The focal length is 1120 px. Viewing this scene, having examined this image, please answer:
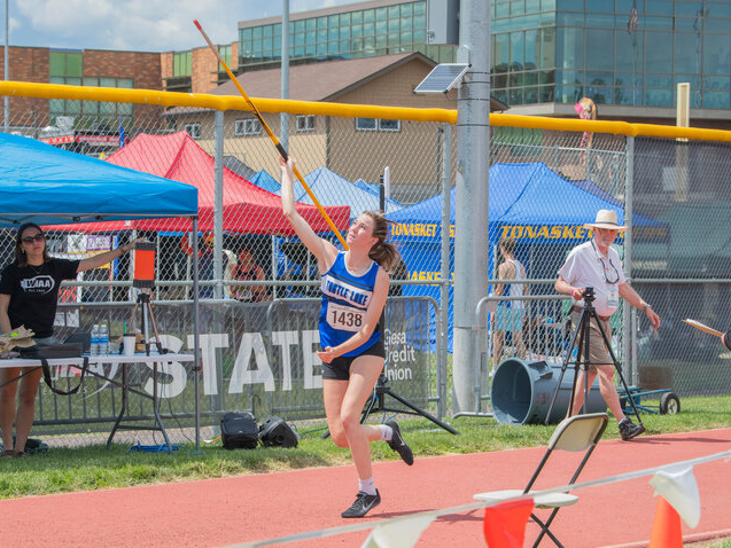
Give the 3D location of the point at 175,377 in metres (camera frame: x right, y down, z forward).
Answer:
(-1.76, 0.96, 10.28)

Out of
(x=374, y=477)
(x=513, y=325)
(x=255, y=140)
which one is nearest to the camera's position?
(x=374, y=477)

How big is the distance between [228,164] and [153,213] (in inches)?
679

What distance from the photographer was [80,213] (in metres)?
8.66

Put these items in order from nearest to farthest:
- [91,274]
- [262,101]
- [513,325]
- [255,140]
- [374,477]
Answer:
1. [374,477]
2. [262,101]
3. [513,325]
4. [91,274]
5. [255,140]

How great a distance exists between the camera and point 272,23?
75240 millimetres

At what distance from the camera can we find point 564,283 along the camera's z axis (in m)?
10.7

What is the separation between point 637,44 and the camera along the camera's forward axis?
5454cm

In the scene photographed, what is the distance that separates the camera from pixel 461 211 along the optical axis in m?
11.2

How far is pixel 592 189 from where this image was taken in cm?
1782

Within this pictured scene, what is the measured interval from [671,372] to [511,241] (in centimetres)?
505

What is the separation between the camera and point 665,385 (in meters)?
13.4

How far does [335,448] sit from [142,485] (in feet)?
6.50

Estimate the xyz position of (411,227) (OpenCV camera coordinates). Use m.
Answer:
(0.78, -0.80, 19.25)

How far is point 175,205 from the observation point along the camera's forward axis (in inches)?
349

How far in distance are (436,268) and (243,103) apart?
9641 mm

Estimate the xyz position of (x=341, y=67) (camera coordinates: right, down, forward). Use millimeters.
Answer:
(-1056, -9058, 49062)

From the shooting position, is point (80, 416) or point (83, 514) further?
point (80, 416)

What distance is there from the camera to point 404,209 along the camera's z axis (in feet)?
64.3

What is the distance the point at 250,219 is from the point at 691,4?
44454 mm

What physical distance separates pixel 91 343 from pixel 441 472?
10.00ft

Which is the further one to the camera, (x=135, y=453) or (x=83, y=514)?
(x=135, y=453)

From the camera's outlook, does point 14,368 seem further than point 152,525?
Yes
